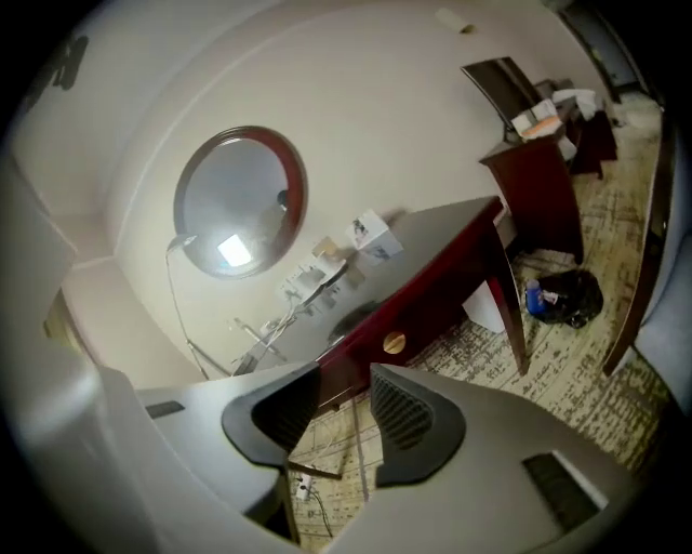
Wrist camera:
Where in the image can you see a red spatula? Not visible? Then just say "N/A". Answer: N/A
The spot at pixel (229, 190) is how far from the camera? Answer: 66.2 cm
